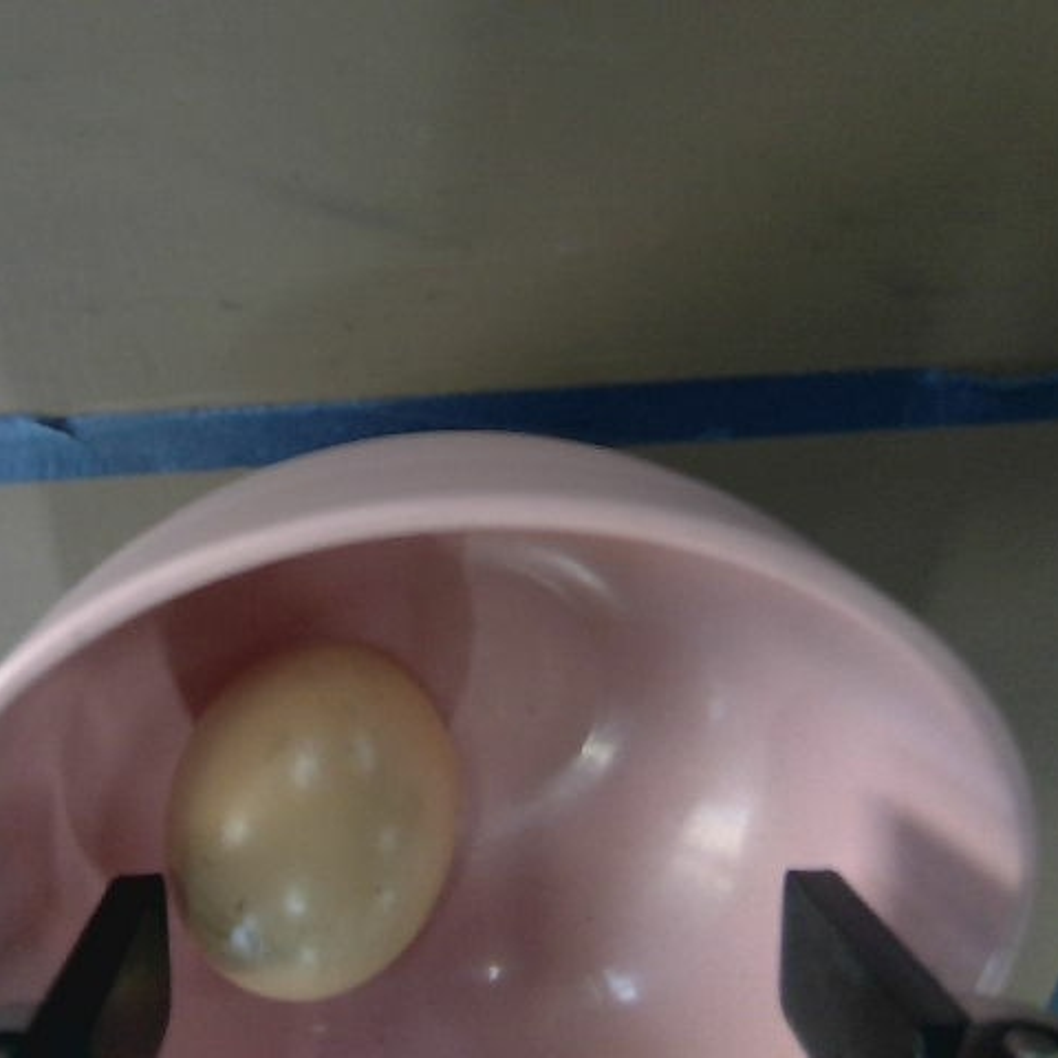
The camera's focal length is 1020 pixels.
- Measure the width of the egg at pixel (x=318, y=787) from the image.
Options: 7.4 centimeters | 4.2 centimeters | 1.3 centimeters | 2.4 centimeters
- 4.2 centimeters
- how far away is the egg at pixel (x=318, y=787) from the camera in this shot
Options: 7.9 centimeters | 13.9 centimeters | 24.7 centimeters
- 13.9 centimeters
